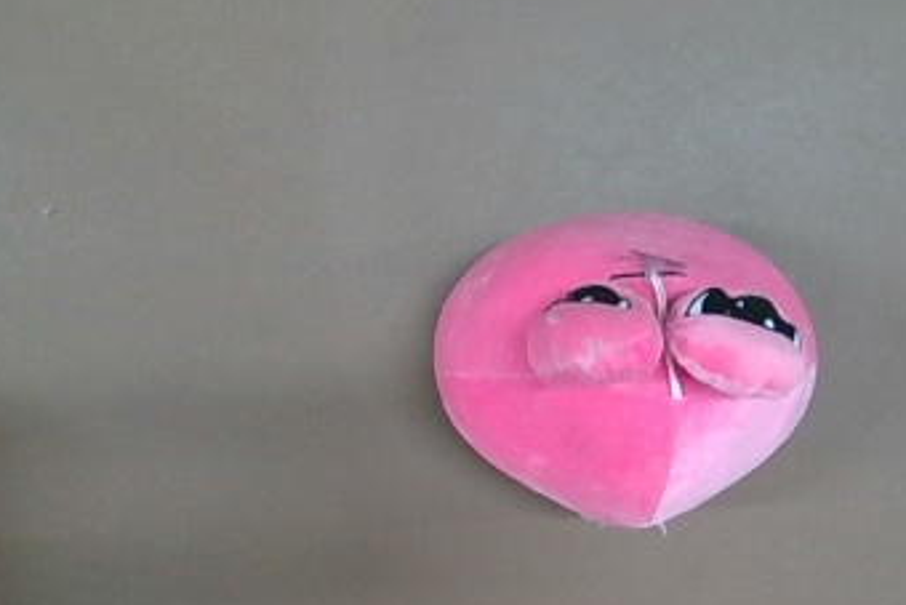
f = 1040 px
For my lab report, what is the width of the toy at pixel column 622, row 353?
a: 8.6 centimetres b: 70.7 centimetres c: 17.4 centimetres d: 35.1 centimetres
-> c
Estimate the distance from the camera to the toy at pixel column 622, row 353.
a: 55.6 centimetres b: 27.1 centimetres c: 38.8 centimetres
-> c
